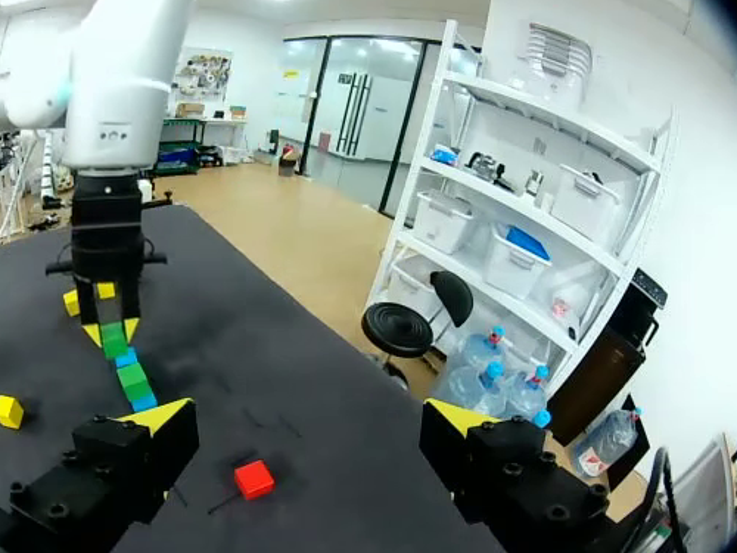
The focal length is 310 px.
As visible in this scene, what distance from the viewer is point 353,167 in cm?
363.1

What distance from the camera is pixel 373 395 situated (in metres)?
0.429

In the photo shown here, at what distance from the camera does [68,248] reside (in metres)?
0.459

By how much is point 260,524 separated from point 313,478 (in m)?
0.084

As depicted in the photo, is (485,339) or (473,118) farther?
(473,118)

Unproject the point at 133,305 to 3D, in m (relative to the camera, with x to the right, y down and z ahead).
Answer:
(-0.251, 0.029, 0.266)

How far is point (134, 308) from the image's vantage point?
268 millimetres

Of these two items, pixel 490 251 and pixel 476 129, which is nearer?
pixel 490 251

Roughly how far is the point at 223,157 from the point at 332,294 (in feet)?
9.915

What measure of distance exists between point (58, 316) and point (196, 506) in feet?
1.314

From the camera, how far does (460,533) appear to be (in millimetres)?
267

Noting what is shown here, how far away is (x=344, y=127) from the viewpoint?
3.519 m

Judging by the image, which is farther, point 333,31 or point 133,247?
point 333,31

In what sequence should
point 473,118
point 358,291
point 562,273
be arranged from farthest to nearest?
point 358,291, point 473,118, point 562,273

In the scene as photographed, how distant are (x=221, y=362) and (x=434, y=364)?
55.39 inches

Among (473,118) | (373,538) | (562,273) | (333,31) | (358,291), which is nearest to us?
(373,538)

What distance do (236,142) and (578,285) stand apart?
438.7cm

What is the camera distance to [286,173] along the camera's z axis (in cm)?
394.9

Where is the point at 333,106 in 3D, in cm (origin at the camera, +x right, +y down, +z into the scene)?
(-36.3, -214.4, 350.4)

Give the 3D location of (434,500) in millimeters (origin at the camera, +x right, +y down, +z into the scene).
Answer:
(92, 269, 303)

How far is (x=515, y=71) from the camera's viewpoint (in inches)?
53.20

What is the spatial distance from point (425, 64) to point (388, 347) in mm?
2969

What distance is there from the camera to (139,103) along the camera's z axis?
0.168 meters
